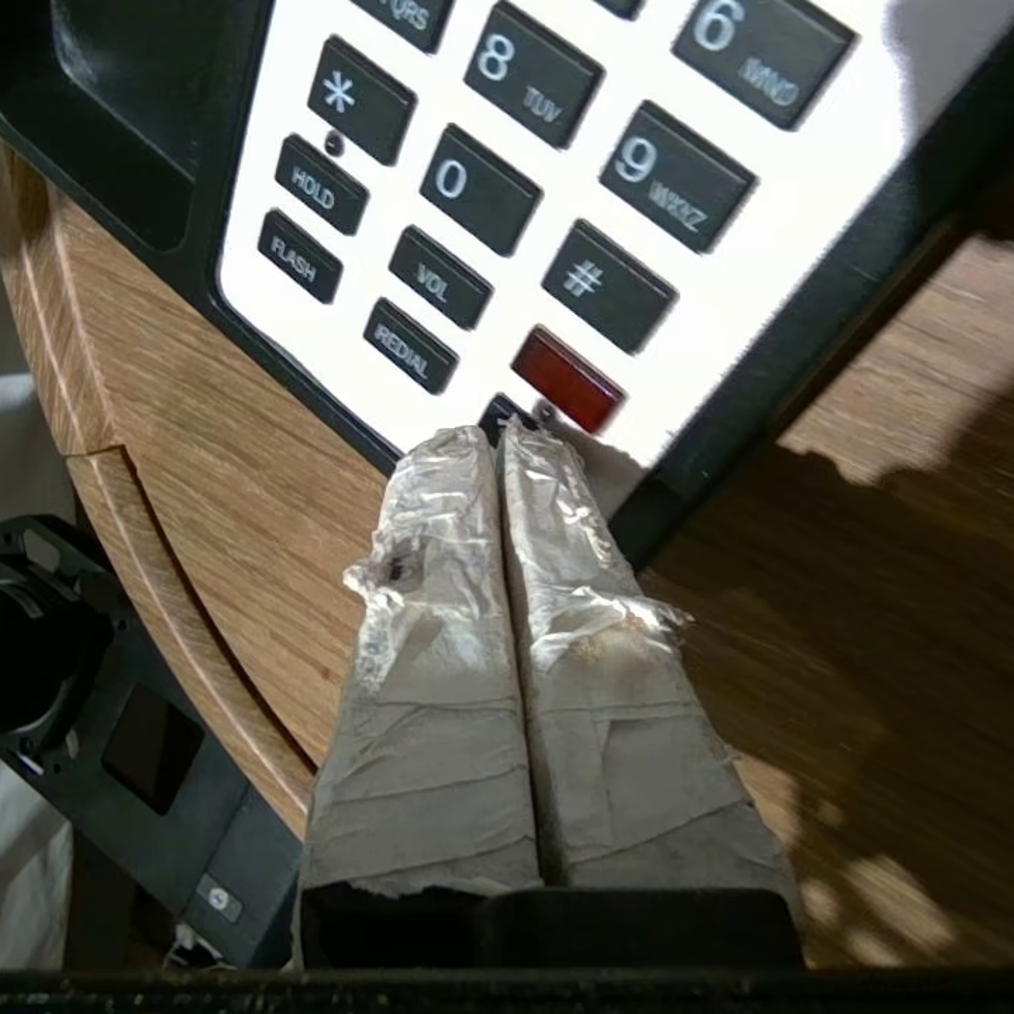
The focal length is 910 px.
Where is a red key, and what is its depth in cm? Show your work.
Pixel: (568, 380)
Endpoints: (522, 347), (610, 417)
Span in pixels = √((610 − 522)² + (417 − 347)²) = 112 px
Actual span ≈ 1.5 cm
Depth = focal length × actual span / span in pixels = 910 × 1.5 / 112 = 12.2 cm
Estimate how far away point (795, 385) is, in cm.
10.1
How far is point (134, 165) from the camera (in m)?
0.155
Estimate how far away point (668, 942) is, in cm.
6.2
